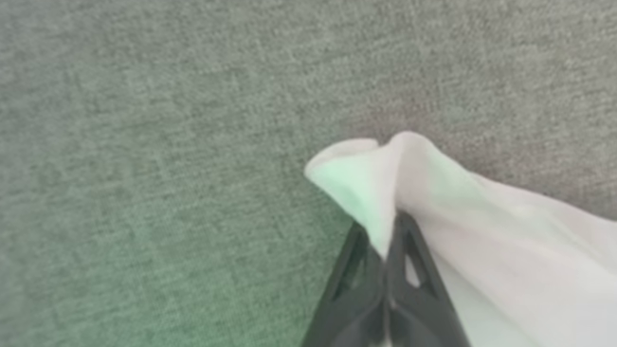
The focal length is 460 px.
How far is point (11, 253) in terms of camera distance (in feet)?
0.31

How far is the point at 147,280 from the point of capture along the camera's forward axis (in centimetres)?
9.2

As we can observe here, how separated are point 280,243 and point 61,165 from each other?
0.135ft

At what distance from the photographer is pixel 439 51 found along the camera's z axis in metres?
0.08

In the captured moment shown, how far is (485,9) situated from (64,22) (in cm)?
7.4

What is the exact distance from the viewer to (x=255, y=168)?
0.09m

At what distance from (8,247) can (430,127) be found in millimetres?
81

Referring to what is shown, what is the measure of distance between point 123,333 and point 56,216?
0.03 metres

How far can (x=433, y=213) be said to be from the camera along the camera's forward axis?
8.6 cm

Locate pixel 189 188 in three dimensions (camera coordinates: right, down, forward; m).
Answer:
(-0.021, 0.003, 0.089)

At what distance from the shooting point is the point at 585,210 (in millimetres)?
83

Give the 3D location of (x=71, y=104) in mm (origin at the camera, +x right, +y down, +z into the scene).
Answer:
(-41, -12, 90)

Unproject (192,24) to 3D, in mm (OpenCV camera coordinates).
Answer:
(-20, -26, 86)

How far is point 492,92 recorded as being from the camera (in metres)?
0.08

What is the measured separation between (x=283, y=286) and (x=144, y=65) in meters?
0.05

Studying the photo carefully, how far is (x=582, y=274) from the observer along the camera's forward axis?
3.39 inches

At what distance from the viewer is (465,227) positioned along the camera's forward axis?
0.284ft

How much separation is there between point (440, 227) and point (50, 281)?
0.241ft
